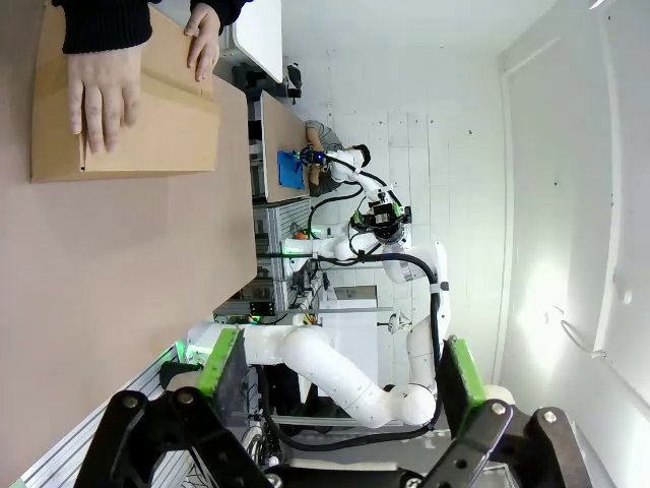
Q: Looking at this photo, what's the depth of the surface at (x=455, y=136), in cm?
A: Roughly 317.0 cm from the viewpoint.
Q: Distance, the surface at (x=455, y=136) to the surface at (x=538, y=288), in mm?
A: Around 1546 mm.
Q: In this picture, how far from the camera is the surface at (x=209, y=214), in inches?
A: 33.7 in from the camera.
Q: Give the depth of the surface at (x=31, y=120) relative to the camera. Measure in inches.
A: I'd say 13.1 in.
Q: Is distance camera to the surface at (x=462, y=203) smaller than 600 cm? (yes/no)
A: yes
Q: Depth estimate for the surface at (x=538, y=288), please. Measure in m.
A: The camera is 2.743 m from the surface at (x=538, y=288).
